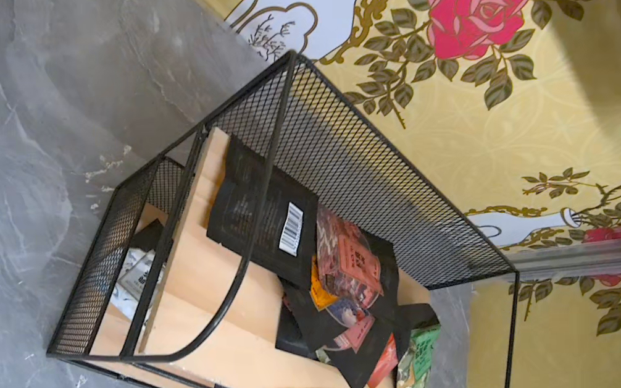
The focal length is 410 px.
**Question:** I need to know: is the surface at [518, 209] over 1.6 m from the camera?
[a] Yes [b] No
**Answer:** b

**Question:** please estimate depth for the surface at [594, 201]
[a] 1.562 m [b] 1.096 m [c] 0.769 m
**Answer:** c

**Question:** Could you work out the distance between the surface at [387, 215] and the surface at [594, 201]?
[a] 0.553 m [b] 0.973 m
**Answer:** a

**Question:** Find the depth of the surface at [111, 208].
[a] 0.375 m [b] 0.791 m [c] 0.544 m
**Answer:** a

**Question:** Tell me the distance from the viewpoint to the surface at [502, 116].
[a] 0.191 m [b] 0.355 m [c] 0.657 m
**Answer:** c

**Question:** Depth check: which is nearer the camera, the surface at [387, 215] or the surface at [445, 62]?
[a] the surface at [387, 215] [b] the surface at [445, 62]
**Answer:** a

**Question:** how far apart the surface at [330, 177] and the surface at [111, 208]
[a] 0.296 m [b] 0.151 m [c] 0.211 m [d] 0.415 m
**Answer:** c

